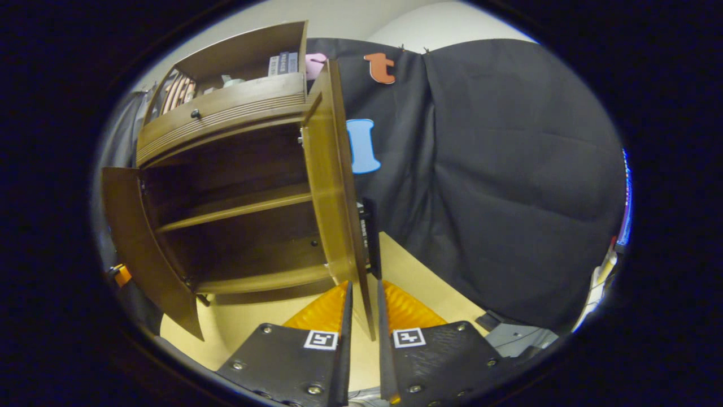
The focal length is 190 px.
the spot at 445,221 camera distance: 41.1 in
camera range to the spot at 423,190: 41.3 in
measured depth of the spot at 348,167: 6.0 in
